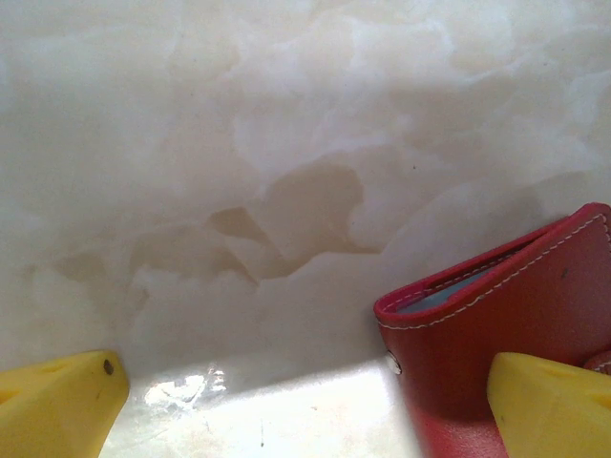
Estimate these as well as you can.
How far from the camera would you say the small red leather-like folding wallet seen at <496, 324> is, in centimeters?
Answer: 9.3
Estimate the camera's range to the surface at <189, 200>. Use centimeters.
Answer: 9.0
The surface at <260, 343> is how far from the camera, in centimeters?
Answer: 10.0
What is the distance between the camera and the surface at <373, 388>, in centimeters?
Answer: 11.0
So how far away from us is the surface at <153, 416> in this picture, in centimeters?
Answer: 9.7
how far away is the surface at <359, 334> from the camera in this shot
Use centimeters.
Answer: 10.6
